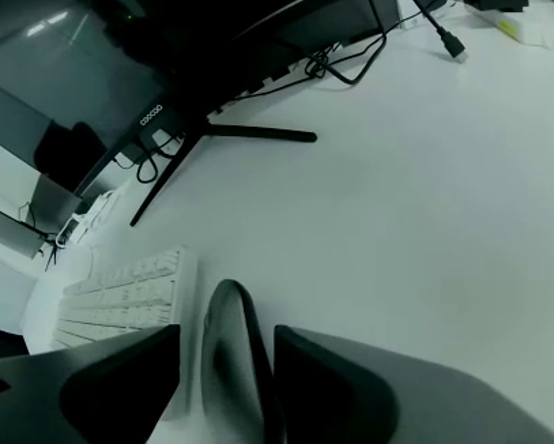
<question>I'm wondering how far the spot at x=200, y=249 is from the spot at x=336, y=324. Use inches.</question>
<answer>6</answer>
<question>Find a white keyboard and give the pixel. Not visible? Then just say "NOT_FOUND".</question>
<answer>x=129, y=289</answer>
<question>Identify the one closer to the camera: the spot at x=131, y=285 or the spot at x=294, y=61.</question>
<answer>spot at x=131, y=285</answer>
